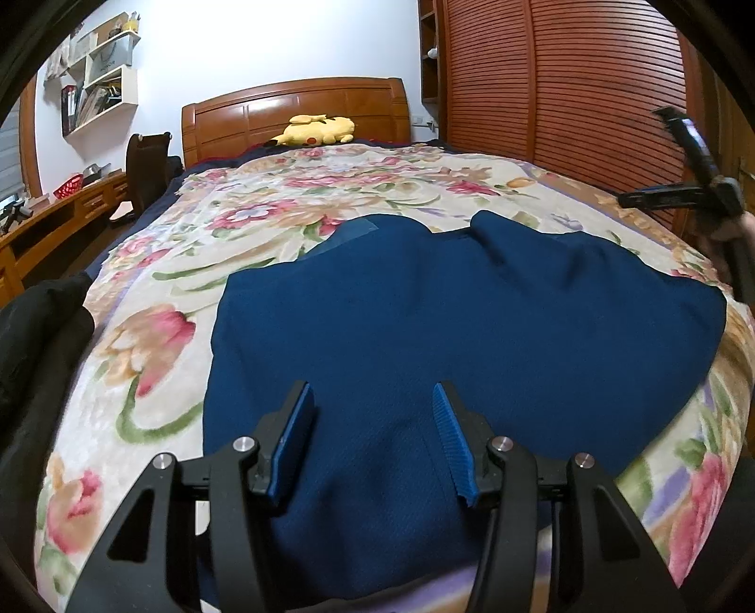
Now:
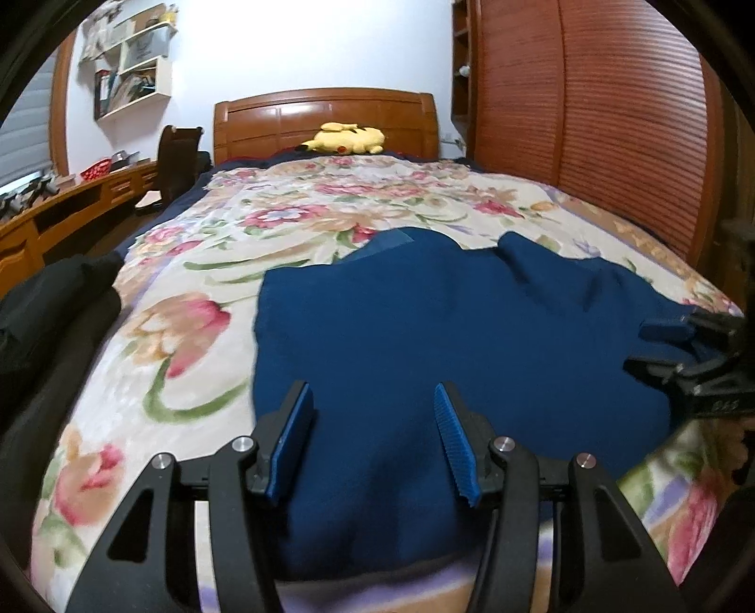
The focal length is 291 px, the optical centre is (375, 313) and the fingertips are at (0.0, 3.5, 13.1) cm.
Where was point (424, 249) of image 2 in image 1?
[390, 236]
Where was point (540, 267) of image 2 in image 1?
[517, 246]
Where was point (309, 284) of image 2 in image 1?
[271, 284]
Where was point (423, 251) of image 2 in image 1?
[390, 238]
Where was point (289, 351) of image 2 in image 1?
[239, 364]
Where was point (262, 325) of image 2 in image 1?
[217, 335]
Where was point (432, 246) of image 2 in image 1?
[399, 232]
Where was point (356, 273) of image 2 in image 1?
[319, 268]
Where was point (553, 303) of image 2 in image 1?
[531, 286]
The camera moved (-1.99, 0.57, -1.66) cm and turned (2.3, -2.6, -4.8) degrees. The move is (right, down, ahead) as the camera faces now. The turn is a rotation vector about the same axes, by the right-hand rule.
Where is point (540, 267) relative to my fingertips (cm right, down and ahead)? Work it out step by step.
Same point in image 1: (517, 246)
Lens distortion: too large to triangulate
Estimated depth: about 29.0 cm
Right of the camera: about 18.8 cm
Down from the camera: about -5.2 cm
From the fingertips = (right, down, depth) - fingertips = (18.8, -5.2, 29.0) - (0.0, 3.5, 13.1) = (18.8, -8.7, 15.9) cm
Between the fingers? no
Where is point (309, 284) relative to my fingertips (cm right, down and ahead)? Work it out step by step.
Same point in image 1: (271, 284)
Lens distortion: too large to triangulate
Estimated depth: about 26.9 cm
Right of the camera = (x - centre x) * depth / focal length = (309 - 375) * 26.9 / 291 = -6.1 cm
Down from the camera = (y - centre y) * depth / focal length = (284 - 313) * 26.9 / 291 = -2.7 cm
From the fingertips = (right, down, depth) - fingertips = (-6.1, -2.7, 26.9) - (0.0, 3.5, 13.1) = (-6.1, -6.2, 13.8) cm
Between the fingers? no
